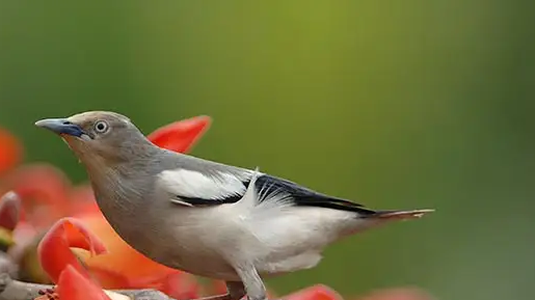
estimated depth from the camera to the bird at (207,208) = 28 in.
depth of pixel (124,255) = 31 in.
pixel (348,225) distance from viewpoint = 30 in.
